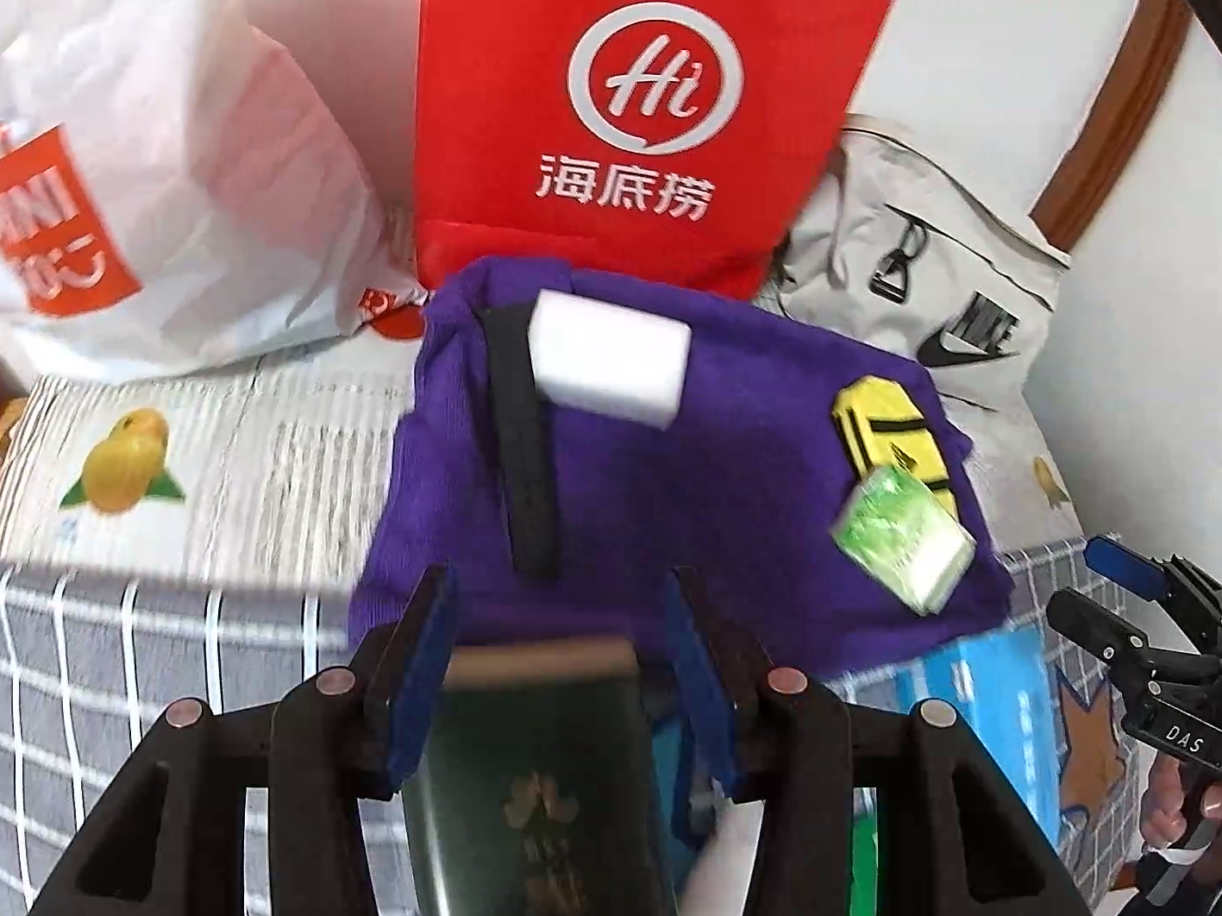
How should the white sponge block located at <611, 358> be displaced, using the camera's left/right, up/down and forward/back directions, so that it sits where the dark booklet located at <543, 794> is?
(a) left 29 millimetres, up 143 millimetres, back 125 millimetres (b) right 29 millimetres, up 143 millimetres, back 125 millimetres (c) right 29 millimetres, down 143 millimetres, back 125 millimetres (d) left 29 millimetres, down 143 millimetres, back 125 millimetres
d
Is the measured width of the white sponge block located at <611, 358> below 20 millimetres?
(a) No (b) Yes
a
